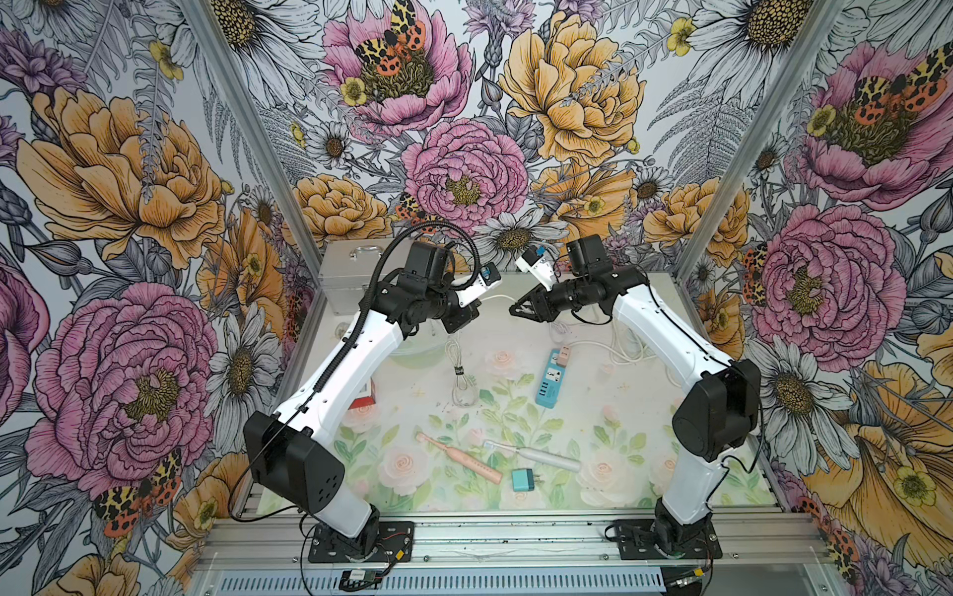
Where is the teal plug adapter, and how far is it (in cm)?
(523, 479), 81.3 cm
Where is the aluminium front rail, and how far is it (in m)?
(470, 543), 0.770 m
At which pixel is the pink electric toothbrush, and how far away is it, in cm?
(486, 470), 82.6 cm
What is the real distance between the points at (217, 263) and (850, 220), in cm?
124.1
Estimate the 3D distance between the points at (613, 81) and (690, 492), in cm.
83.1
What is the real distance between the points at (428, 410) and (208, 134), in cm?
75.6
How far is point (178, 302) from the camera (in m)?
0.69
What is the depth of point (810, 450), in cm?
78.8
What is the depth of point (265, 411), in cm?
96.2
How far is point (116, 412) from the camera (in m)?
0.58
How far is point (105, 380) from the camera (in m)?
0.56
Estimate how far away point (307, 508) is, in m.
0.44
